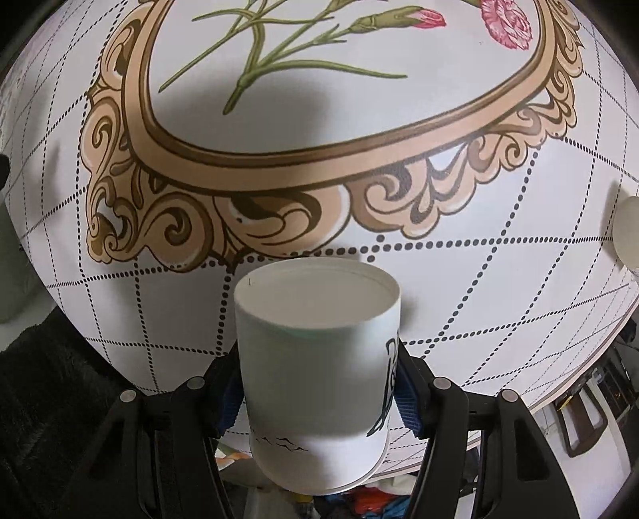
### Which object lies further away from the lens, the point at <389, 73> or the point at <429, 154>? Use a full sentence.
Given the point at <389, 73> and the point at <429, 154>, the farther one from the lens is the point at <429, 154>.

### How far from the point at <389, 73> is the point at <429, 154>? Use a full sentence.
Taking depth into account, the point at <429, 154> and the point at <389, 73> are 4.8cm apart.

### Checking: how far is the point at <485, 111> from my camera right now? Use a full sentence.
Relative to the camera, the point at <485, 111> sits at a depth of 9.4cm.

### What distance is there between the point at <485, 111> and the point at <291, 242>? Use a full sentence.
Measured point to point, the point at <485, 111> and the point at <291, 242> are 14.1cm apart.

### For this image, is the point at <320, 196> less than 6cm away from the camera? Write 1 for yes and 0 for no.
0

